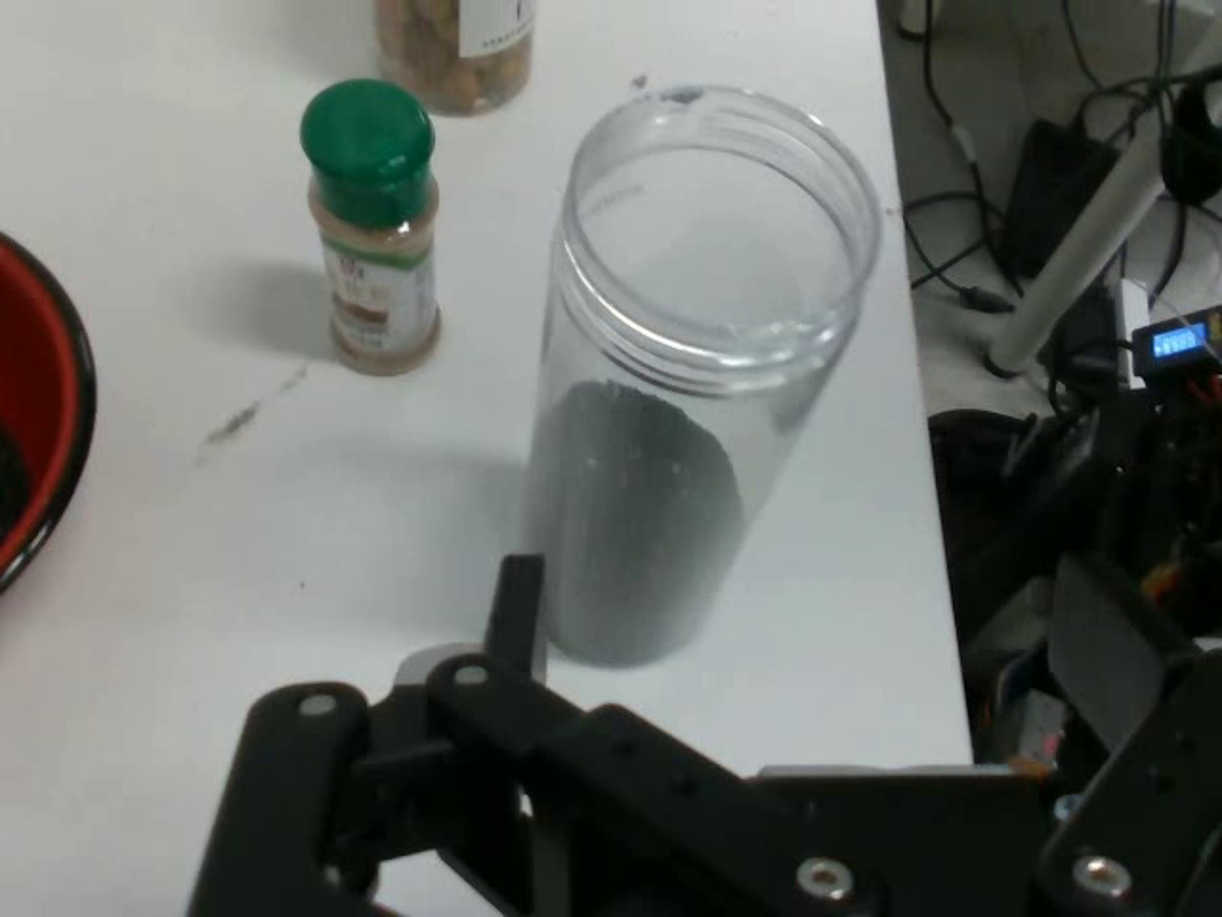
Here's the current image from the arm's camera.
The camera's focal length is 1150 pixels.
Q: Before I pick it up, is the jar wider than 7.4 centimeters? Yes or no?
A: No.
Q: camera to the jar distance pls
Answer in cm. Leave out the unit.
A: 21.7
